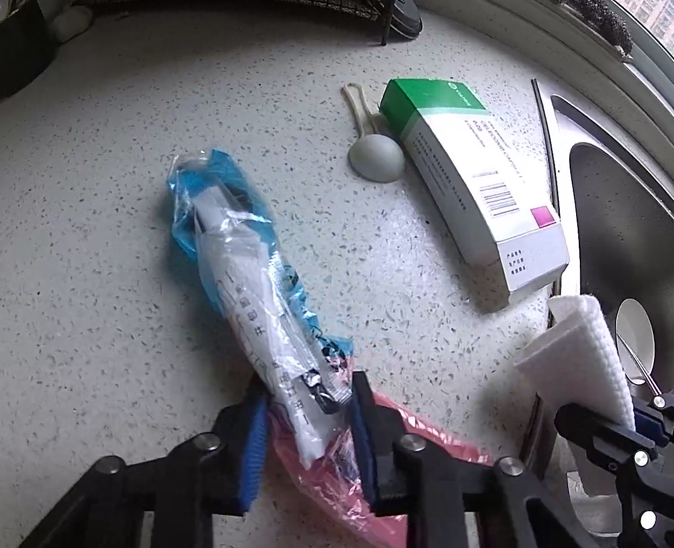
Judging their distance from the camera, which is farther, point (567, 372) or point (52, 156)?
point (52, 156)

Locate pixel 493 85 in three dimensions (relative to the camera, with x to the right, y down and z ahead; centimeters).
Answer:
(13.7, -16.2, 22.7)

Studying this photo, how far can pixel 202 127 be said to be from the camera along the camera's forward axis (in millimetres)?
163

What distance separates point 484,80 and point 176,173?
25.2cm

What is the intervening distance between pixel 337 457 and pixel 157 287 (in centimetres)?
10.1

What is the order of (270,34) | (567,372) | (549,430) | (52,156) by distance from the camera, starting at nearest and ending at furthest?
(567,372) < (549,430) < (52,156) < (270,34)

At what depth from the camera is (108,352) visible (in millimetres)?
113

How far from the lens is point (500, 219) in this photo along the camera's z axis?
0.14 metres

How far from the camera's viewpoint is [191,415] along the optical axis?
0.361 feet

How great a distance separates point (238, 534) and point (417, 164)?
0.19 meters

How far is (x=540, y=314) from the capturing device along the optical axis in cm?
14.9

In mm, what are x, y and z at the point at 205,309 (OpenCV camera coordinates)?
(-54, 14, 127)

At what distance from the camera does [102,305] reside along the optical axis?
4.70 inches

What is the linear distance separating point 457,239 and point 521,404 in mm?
86

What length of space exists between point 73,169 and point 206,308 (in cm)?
13.0

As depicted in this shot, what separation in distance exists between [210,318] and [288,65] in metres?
0.18

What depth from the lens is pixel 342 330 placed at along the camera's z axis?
0.432ft

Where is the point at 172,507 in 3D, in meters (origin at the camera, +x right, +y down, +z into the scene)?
(-0.032, 0.047, 0.047)

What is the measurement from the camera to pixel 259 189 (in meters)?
0.15

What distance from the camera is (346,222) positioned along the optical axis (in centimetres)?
15.1

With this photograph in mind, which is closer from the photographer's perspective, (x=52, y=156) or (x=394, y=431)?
(x=394, y=431)

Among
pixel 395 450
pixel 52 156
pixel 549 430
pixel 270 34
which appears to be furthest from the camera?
pixel 270 34
